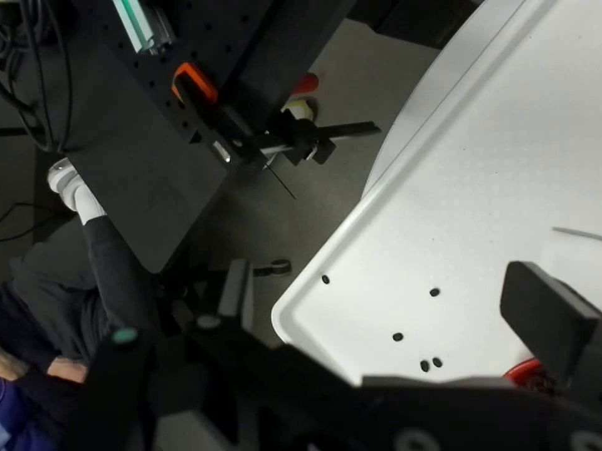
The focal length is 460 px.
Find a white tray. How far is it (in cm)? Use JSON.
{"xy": [535, 155], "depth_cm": 40.3}
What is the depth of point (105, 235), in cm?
110.1
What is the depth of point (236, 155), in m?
0.33
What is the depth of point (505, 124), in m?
0.41
